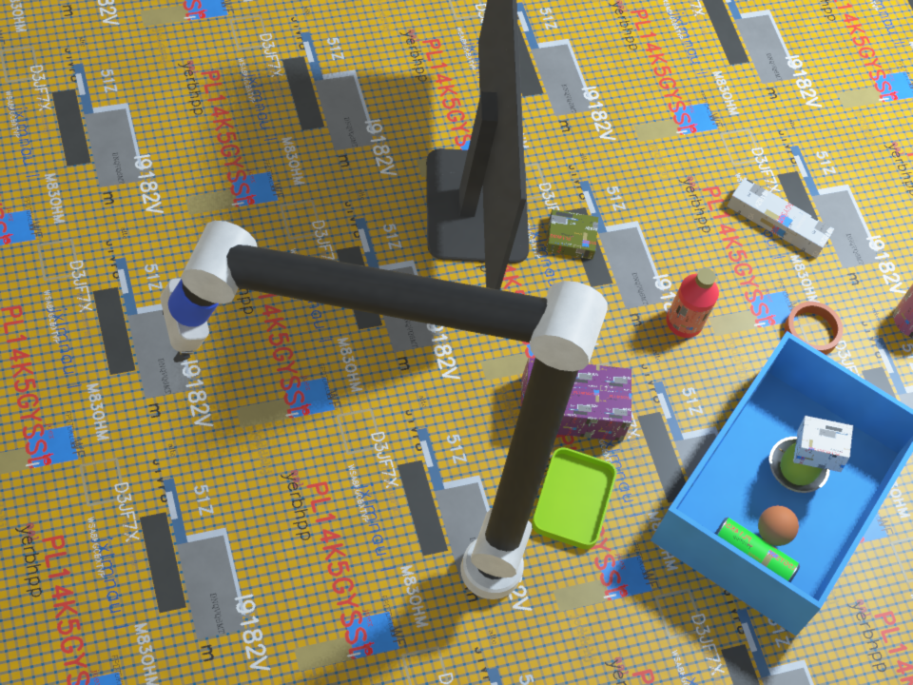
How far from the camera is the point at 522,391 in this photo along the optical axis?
8.854 feet

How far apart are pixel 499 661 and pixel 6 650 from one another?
706 mm

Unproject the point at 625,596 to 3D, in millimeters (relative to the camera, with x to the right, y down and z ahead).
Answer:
(254, 383, 2569)

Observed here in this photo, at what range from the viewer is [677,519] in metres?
2.52

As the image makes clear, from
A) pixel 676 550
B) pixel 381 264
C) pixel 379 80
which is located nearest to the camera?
pixel 676 550

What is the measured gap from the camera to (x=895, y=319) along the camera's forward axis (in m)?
2.86

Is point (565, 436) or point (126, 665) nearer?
point (126, 665)

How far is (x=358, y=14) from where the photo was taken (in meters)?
3.04

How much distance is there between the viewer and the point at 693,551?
256.4 cm

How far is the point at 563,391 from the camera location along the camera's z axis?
2.00 m

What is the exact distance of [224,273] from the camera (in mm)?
2050

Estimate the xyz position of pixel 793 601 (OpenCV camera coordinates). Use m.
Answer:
(0.494, 0.380, 2.500)

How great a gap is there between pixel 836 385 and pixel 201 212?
3.495 ft

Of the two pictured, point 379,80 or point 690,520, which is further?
point 379,80

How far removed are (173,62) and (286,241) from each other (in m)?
0.41

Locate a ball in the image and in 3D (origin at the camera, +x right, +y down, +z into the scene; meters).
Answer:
(778,525), at (0.485, 0.276, 2.572)

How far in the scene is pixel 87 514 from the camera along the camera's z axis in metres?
2.53

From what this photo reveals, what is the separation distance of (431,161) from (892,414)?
86.9 cm
